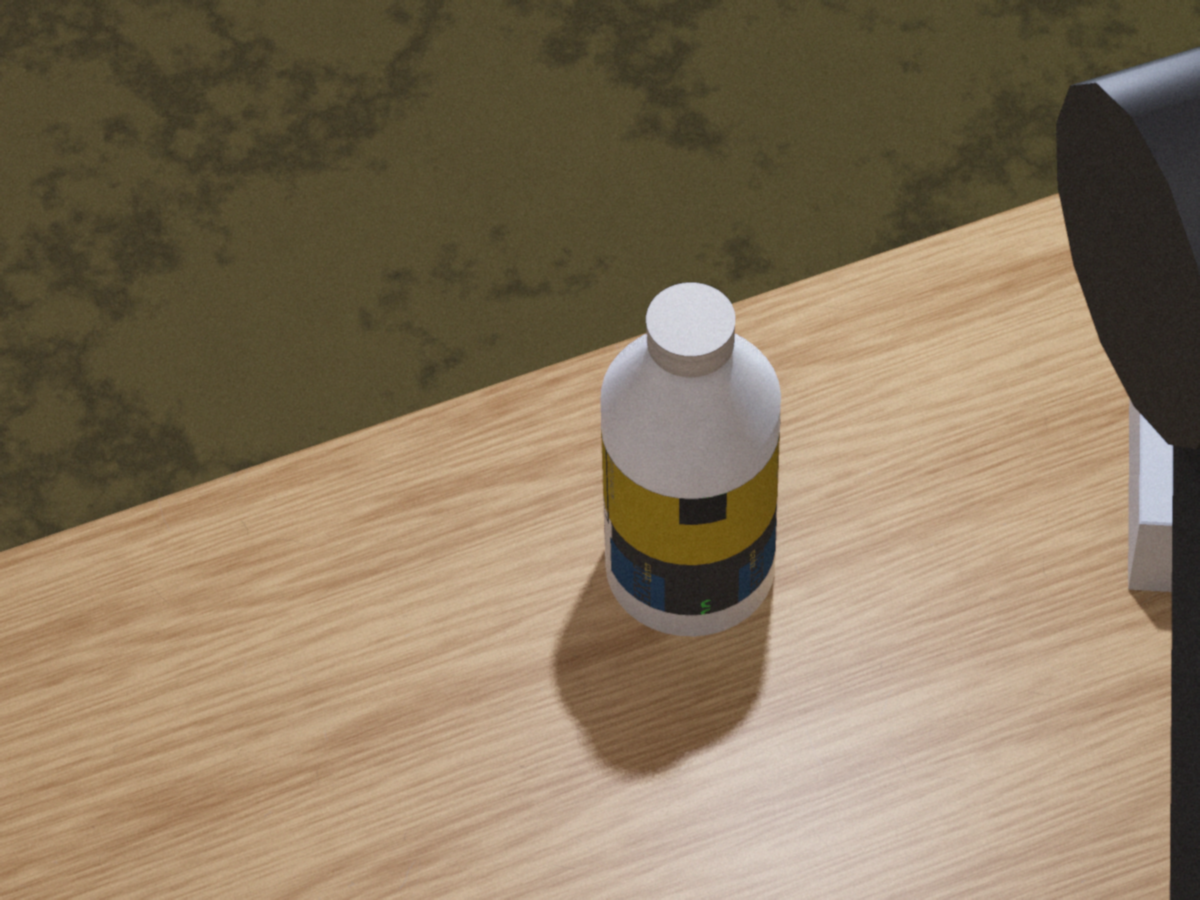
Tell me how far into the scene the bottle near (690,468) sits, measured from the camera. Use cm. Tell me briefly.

The estimated depth of the bottle near (690,468) from the camera is 139 cm.

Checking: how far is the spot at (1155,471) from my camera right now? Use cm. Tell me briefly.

The camera is separated from the spot at (1155,471) by 147 cm.

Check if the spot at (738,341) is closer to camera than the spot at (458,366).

yes

